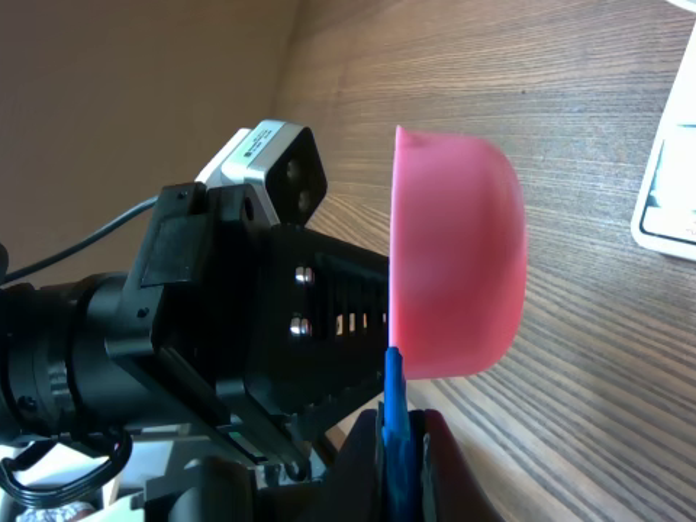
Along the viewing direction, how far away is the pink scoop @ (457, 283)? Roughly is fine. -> Depth: 0.11 m.
